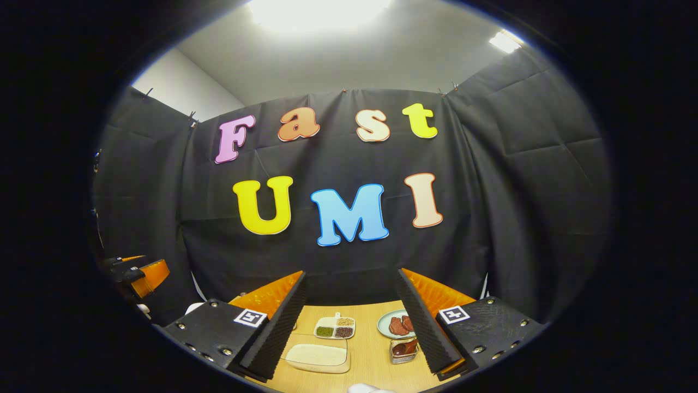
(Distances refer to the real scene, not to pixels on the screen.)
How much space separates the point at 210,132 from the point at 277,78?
1.524 meters

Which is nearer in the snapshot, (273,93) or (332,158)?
(332,158)

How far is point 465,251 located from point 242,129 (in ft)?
4.836

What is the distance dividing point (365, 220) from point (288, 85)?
2280 mm

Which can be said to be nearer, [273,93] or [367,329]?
[367,329]

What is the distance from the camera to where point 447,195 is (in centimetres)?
82.9

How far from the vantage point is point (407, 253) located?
2.598ft

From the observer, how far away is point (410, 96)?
0.967m

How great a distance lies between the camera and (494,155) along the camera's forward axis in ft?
2.232

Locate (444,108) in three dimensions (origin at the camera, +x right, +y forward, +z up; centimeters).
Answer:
(65.3, 94.5, 71.8)

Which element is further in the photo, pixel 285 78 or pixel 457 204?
pixel 285 78

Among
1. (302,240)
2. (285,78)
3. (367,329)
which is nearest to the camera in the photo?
(367,329)

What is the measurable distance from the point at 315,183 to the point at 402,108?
2.476ft

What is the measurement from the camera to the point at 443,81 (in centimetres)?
172.2

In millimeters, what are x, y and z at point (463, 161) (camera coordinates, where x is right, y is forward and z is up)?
(637, 827, 243)

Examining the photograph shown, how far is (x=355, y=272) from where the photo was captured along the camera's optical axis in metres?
0.782

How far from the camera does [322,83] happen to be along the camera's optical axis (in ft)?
6.142

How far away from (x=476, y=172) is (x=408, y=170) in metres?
0.415

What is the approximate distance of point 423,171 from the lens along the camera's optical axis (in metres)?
0.857

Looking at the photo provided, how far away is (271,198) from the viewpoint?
809 millimetres

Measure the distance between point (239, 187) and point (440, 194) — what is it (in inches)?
41.43

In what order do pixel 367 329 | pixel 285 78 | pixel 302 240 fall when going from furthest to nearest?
pixel 285 78 > pixel 302 240 > pixel 367 329

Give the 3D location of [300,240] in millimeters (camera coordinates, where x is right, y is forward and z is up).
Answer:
(-236, 793, -219)
